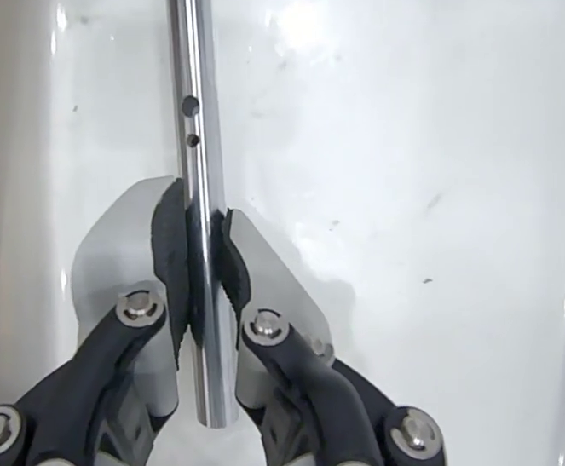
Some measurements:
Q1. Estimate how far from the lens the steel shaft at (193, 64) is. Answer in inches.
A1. Maybe 4.6 in.

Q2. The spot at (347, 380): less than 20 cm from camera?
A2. Yes.

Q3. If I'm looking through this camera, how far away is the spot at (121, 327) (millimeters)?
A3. It's about 82 mm away.

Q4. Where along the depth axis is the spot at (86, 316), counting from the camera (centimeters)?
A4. About 9.1 cm from the camera.

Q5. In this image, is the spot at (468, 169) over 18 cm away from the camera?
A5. No.

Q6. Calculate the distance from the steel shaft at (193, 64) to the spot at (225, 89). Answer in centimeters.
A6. Approximately 1.6 cm.

